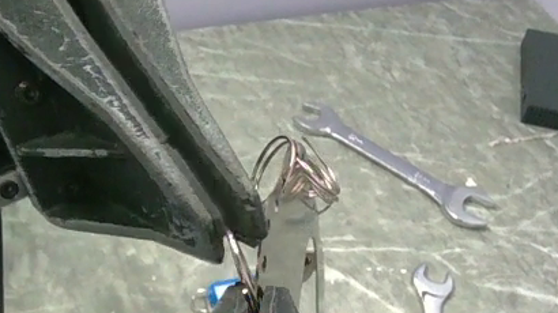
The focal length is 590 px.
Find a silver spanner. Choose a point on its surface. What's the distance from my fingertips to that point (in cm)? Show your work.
Where the fingertips would meet: at (261, 301), depth ~ 14.9 cm
Silver spanner: at (319, 121), depth ~ 61.9 cm
Forward = object depth - fingertip depth = 61.9 - 14.9 = 47.0 cm
Right of the fingertips ~ 4.2 cm
Down from the fingertips ~ -12.9 cm
Straight-line distance = sqrt(forward**2 + right**2 + down**2) = sqrt(47.0**2 + 4.2**2 + (-12.9)**2) = 48.9 cm
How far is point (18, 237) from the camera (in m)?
0.506
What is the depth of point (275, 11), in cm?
77.0
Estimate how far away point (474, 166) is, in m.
0.595
